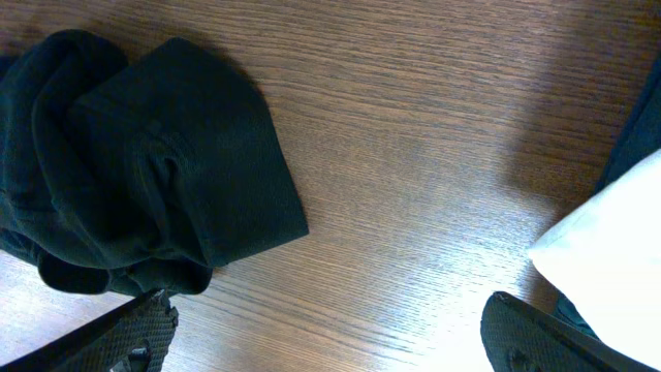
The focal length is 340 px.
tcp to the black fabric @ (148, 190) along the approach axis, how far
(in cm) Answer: That'd be 11.2 cm.
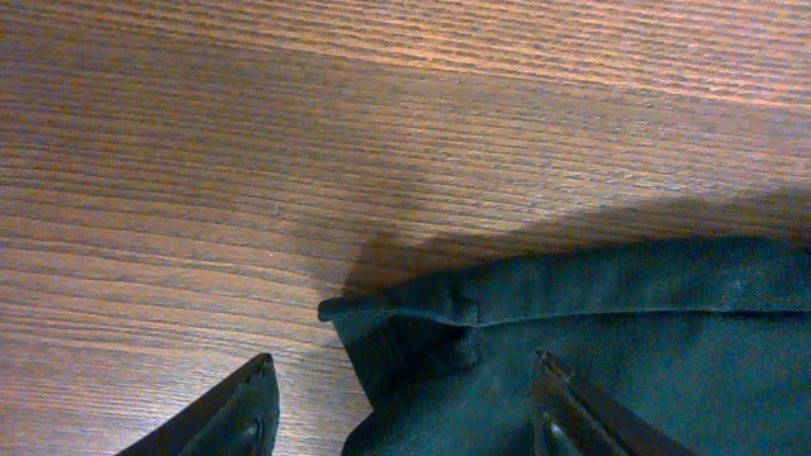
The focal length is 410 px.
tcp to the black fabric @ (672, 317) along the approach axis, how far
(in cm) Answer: That'd be 3.6 cm.
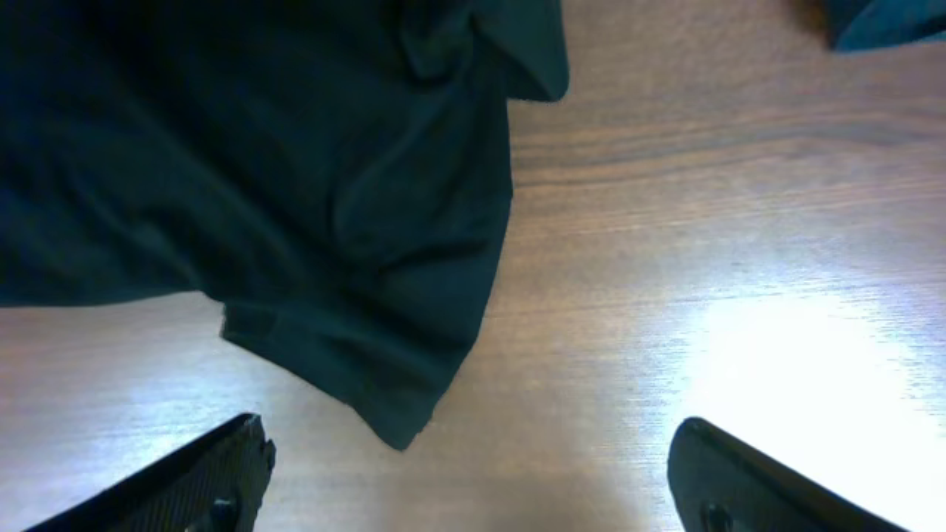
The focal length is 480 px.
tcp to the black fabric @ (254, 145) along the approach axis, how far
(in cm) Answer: That'd be 21.6 cm.
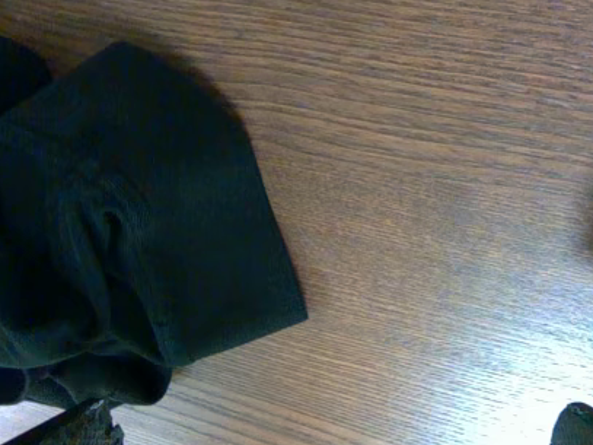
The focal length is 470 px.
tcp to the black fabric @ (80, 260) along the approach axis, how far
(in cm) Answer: That'd be 11.3 cm.
